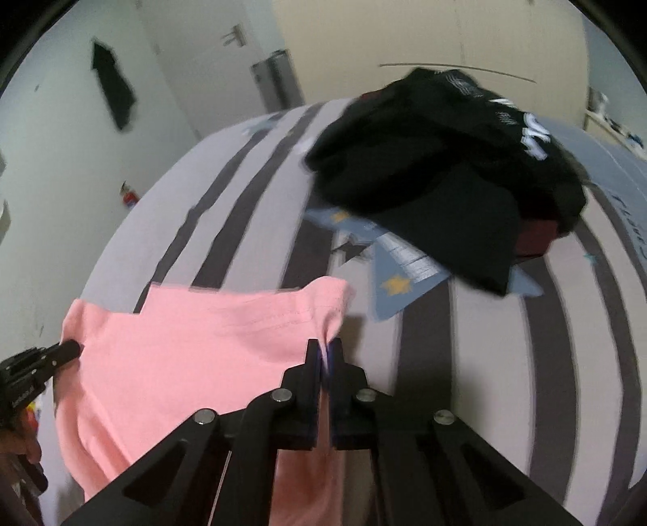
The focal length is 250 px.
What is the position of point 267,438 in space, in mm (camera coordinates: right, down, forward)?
(-15, 42, 56)

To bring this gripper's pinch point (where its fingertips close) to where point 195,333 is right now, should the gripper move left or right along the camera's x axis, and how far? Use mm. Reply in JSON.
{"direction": "left", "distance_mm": 97}

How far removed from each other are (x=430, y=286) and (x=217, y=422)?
6.32 inches

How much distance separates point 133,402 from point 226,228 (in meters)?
0.206

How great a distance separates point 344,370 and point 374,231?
0.483 ft

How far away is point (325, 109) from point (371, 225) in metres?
0.398

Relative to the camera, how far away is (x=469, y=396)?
0.400 ft

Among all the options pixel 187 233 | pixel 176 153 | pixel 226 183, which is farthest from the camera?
pixel 176 153

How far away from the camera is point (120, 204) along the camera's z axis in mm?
1269

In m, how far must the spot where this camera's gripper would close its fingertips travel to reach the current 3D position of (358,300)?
0.060

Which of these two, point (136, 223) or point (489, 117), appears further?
point (136, 223)

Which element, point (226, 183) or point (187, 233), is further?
point (226, 183)

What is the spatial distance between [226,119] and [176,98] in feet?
1.838

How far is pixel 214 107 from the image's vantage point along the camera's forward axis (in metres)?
1.499

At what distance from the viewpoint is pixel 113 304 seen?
0.254 m

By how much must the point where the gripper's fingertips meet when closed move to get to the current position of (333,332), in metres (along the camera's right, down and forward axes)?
(0.004, -0.010, 0.000)

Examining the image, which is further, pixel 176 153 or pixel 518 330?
pixel 176 153

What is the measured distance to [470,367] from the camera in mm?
132

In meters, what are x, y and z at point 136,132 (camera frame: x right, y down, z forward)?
(-1.411, -1.121, 1.226)

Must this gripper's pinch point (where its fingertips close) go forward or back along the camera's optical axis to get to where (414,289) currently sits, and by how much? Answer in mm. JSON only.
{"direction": "forward", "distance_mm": 44}

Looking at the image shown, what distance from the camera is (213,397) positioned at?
136 millimetres

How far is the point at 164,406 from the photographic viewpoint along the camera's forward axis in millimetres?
137

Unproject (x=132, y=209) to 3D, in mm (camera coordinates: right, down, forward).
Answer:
(-439, -166, 435)

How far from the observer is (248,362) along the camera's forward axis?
144 mm

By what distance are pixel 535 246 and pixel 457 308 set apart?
3.76 inches

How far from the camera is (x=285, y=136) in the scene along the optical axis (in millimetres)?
395

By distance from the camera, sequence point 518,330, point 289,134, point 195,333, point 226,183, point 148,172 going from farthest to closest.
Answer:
1. point 148,172
2. point 289,134
3. point 226,183
4. point 195,333
5. point 518,330
